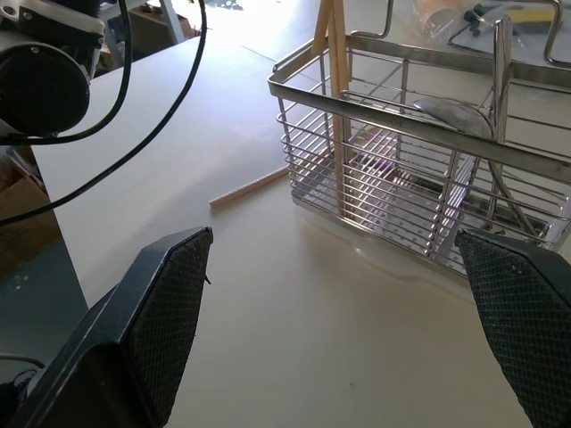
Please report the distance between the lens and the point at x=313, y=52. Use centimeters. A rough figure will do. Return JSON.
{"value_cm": 28}
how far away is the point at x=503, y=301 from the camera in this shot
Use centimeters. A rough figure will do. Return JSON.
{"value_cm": 8}
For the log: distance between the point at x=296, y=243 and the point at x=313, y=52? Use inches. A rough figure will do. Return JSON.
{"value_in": 7}
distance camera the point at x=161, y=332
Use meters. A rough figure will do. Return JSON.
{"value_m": 0.07}
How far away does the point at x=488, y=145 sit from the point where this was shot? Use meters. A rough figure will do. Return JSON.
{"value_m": 0.17}
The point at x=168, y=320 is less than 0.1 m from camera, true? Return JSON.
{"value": true}
